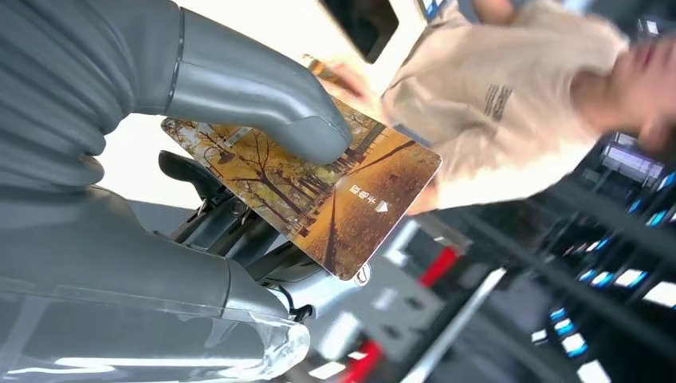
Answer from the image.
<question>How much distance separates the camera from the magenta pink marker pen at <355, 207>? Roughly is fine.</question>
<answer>This photo doesn't show any magenta pink marker pen.</answer>
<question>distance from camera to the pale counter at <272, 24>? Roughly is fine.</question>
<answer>39 centimeters</answer>
